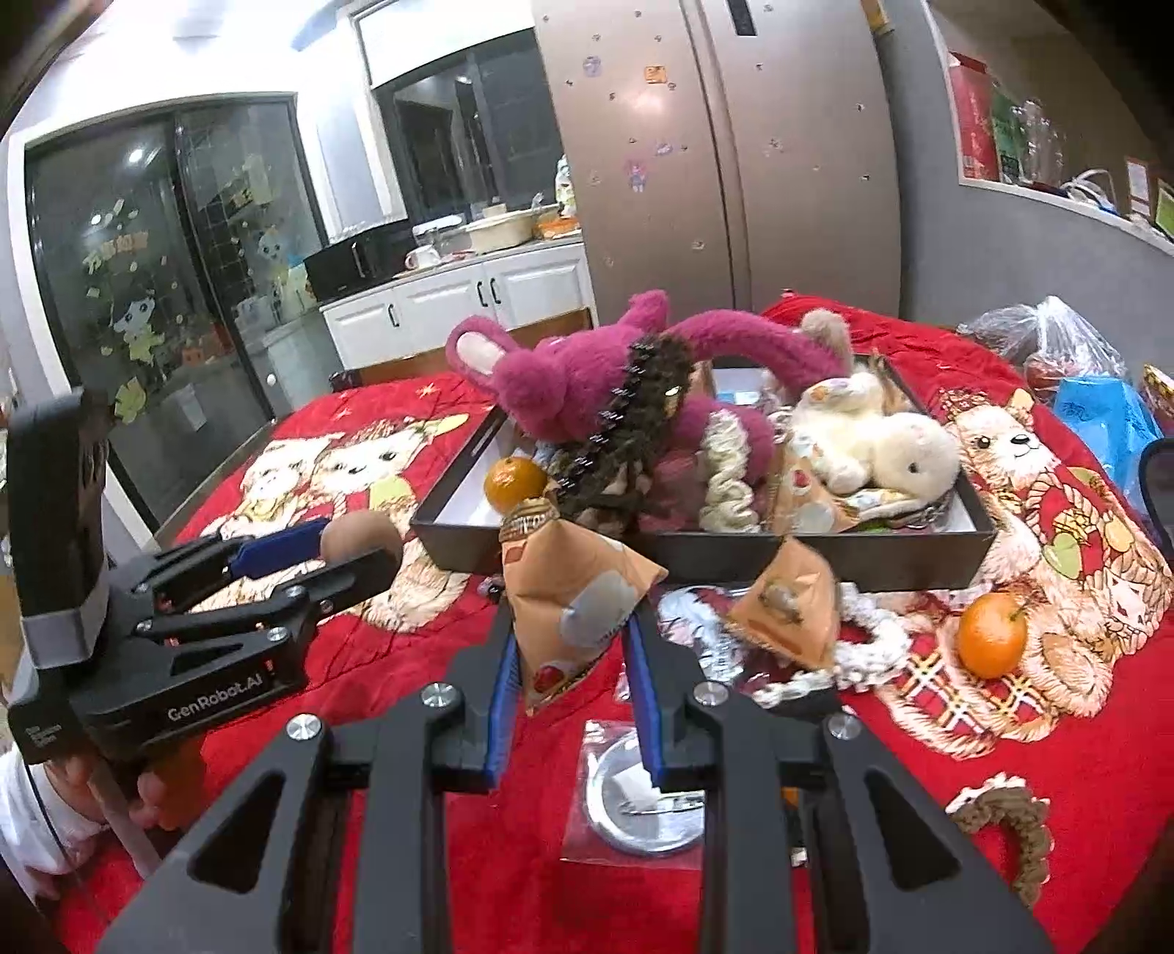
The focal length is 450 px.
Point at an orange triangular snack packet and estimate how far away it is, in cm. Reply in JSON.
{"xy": [573, 579], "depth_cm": 10.4}
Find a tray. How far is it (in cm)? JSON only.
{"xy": [880, 564], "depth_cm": 17.3}
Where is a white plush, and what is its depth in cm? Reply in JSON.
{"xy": [880, 439], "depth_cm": 19.9}
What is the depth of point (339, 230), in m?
1.831
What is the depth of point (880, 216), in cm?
82.0
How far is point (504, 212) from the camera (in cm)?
159.9
